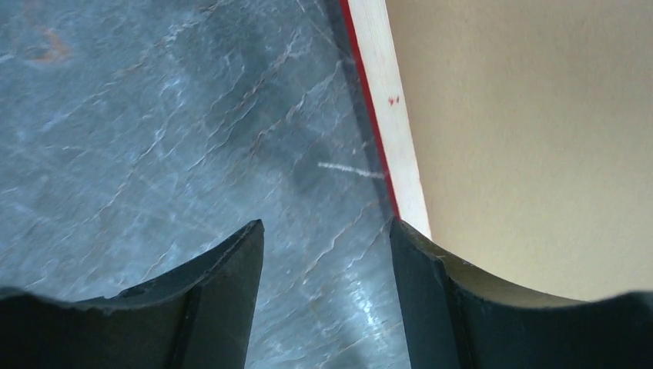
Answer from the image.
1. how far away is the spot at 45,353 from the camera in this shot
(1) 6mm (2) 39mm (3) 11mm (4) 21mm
2
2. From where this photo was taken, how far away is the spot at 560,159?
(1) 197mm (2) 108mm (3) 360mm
1
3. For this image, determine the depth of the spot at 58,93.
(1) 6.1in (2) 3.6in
1
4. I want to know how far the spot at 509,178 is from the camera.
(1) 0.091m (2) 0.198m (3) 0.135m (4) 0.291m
2
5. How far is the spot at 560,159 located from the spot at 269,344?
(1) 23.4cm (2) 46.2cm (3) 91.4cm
1
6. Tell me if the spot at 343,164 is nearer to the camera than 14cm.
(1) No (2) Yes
1
